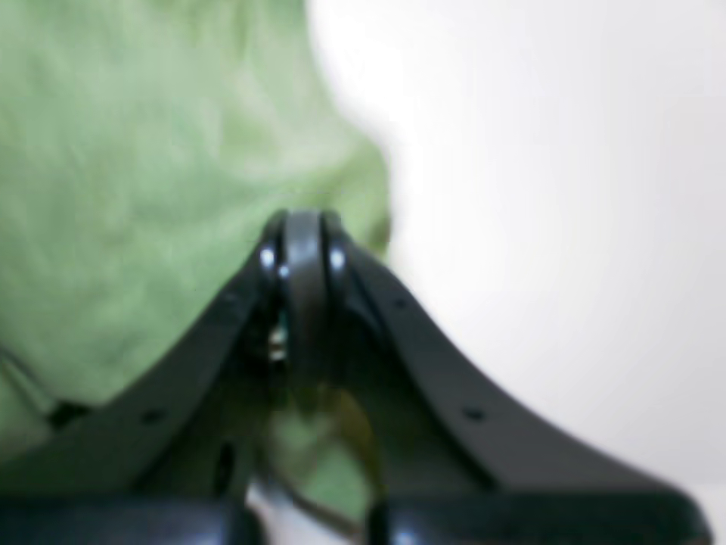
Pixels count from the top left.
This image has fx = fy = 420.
[request] Is the camera more than 9.4 centimetres away from the spot at pixel (662, 428)? Write 1 for yes and 0 for no.
[reply] 1
[request] Estimate the camera's range to the spot at pixel (479, 77). I need it in cm. Roughly is fine.
[reply] roughly 20 centimetres
[request] Check if the spot at pixel (553, 64) is closer to camera than the spot at pixel (451, 278). Write 1 for yes and 0 for no.
[reply] 0
[request] Is it the case that the spot at pixel (704, 306) lies farther from the camera than the spot at pixel (436, 257)? Write 1 for yes and 0 for no.
[reply] 1
[request] Is the spot at pixel (684, 188) nearer than 18 centimetres to the camera or not? Write 1 for yes and 0 for no.
[reply] 0
